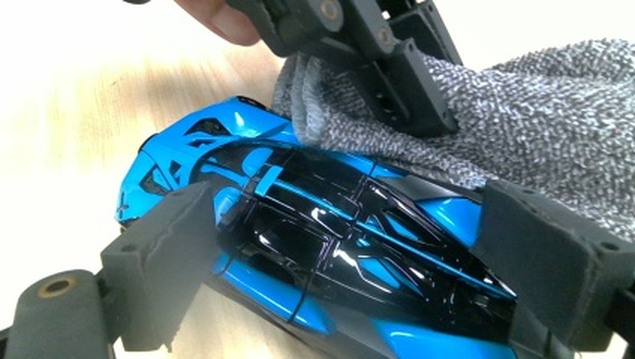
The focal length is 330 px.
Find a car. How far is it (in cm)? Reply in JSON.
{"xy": [345, 240], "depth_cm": 9.1}
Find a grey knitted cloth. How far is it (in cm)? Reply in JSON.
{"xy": [542, 108], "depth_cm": 10.4}
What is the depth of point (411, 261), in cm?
8.7
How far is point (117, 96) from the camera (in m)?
0.167
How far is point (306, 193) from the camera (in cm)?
9.8
